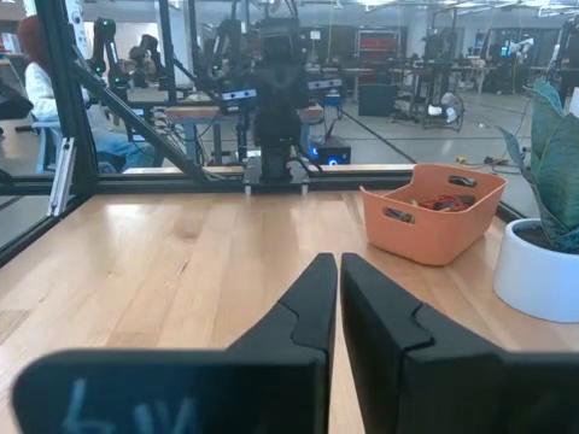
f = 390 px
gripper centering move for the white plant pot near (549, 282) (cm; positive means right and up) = [+22.8, -13.3]
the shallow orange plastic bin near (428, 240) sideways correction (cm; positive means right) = +14.8
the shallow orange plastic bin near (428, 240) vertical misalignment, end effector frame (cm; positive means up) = -13.9
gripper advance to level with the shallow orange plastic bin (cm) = 33.7
